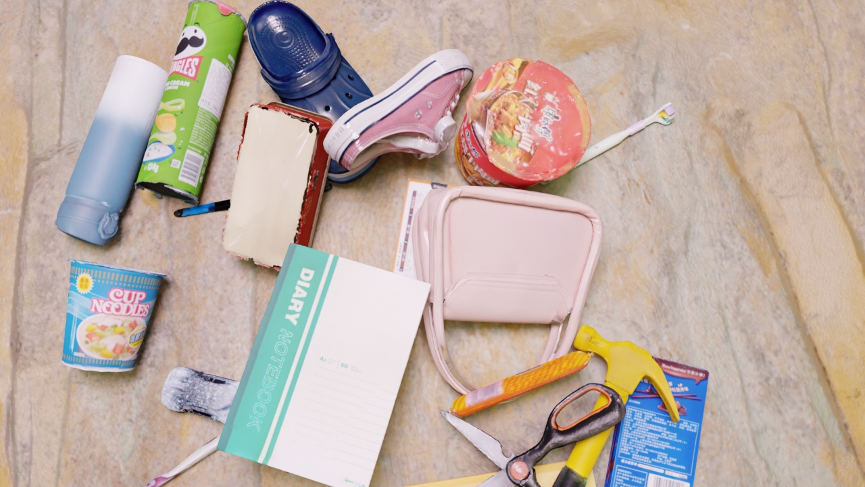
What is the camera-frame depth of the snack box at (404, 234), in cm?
71.6
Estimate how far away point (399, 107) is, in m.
0.643
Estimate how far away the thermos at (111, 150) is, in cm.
71.9
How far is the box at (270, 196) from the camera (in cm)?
66.7
